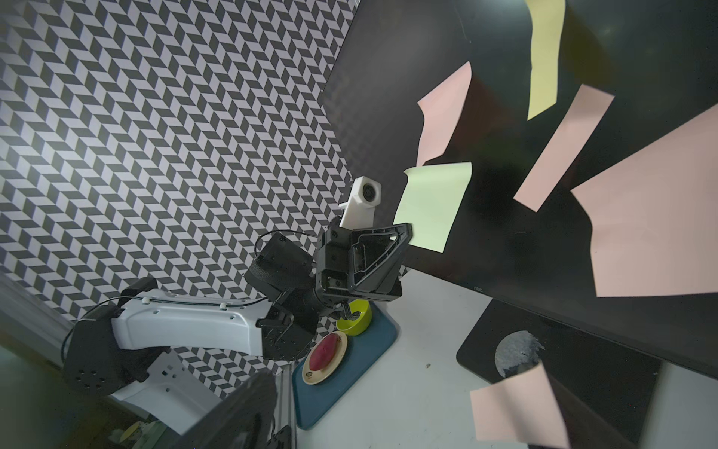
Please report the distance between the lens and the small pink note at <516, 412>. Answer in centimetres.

approx. 8.1 centimeters

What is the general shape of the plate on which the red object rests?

Round

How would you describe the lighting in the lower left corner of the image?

The lower left corner is dimly lit and appears rather dark.

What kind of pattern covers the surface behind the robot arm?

A geometric pattern of grey, white and dark shapes

